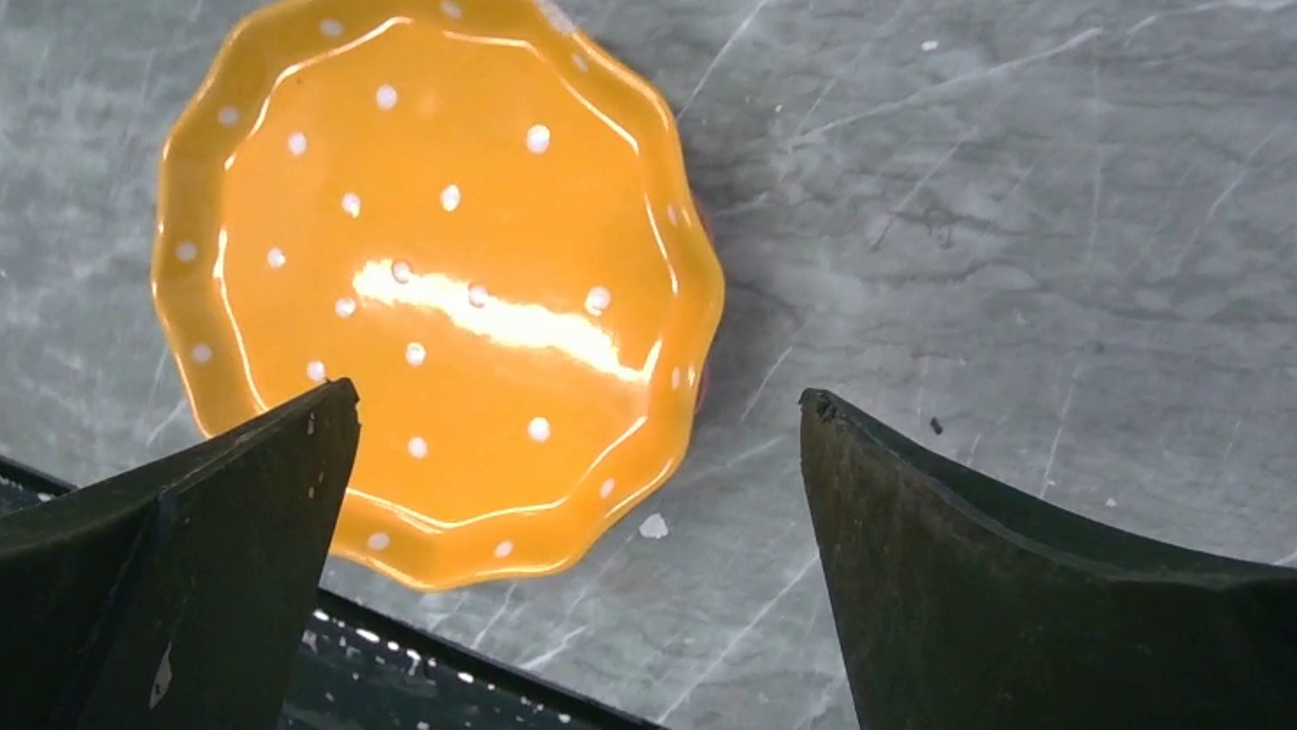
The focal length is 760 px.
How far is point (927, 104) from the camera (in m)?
0.23
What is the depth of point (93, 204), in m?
0.31
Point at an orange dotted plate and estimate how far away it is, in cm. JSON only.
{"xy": [430, 239], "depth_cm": 24.6}
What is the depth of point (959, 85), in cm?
23.2
